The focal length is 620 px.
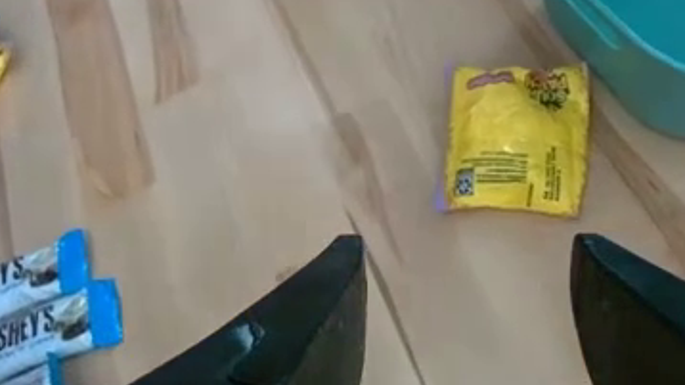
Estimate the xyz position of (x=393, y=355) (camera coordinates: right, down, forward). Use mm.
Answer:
(23, 70, 274)

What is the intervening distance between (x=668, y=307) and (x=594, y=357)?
2.2 centimetres

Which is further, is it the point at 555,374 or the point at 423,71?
the point at 423,71

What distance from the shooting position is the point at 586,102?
10.99 inches

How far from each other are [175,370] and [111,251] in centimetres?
29.5

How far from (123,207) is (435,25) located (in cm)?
19.3

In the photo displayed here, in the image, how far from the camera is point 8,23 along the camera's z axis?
0.438 meters

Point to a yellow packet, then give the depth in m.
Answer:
(523, 138), 0.271 m

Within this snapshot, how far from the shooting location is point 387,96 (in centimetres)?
32.3

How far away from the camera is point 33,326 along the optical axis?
32.6cm

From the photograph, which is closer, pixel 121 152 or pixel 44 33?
pixel 121 152

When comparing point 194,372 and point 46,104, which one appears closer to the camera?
point 194,372

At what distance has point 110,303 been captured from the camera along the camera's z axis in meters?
0.325

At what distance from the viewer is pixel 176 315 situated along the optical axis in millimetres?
315

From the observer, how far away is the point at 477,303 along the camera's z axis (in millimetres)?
270

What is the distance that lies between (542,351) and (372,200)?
105 mm

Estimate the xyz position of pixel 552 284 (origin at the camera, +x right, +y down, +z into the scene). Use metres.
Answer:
(0.091, 0.040, 0.262)

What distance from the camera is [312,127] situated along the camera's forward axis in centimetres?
33.1
